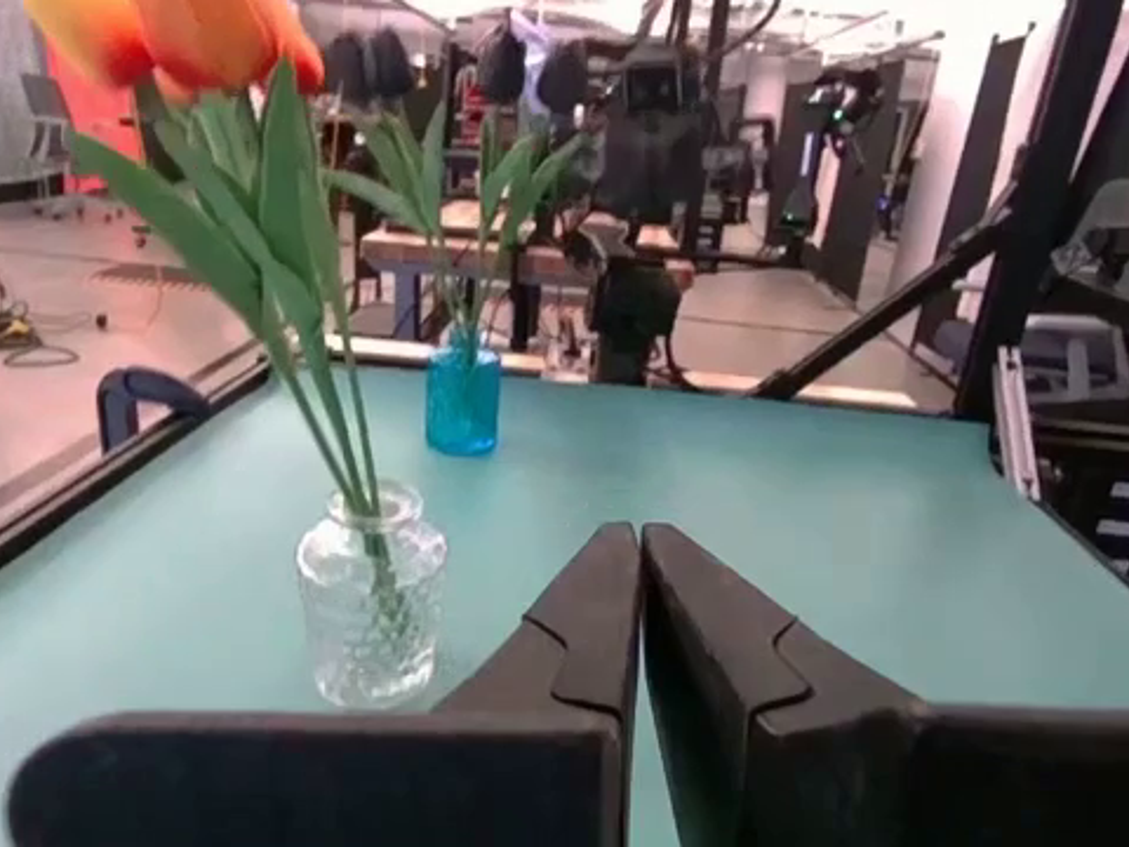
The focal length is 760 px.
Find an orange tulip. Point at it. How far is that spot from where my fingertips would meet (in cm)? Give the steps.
Where the fingertips would meet: at (644, 563), depth ≈ 11.0 cm
Orange tulip: at (210, 38), depth ≈ 20.2 cm
Ahead = object depth − fingertip depth = 20.2 − 11.0 = 9.2 cm
Right of the fingertips ≈ -10.7 cm
Down from the fingertips ≈ -12.4 cm
Straight-line distance = √(ahead² + right² + down²) = √(9.2² + (-10.7)² + (-12.4)²) = 18.8 cm
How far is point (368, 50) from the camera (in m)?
0.54
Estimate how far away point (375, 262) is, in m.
1.78
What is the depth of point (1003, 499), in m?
0.65
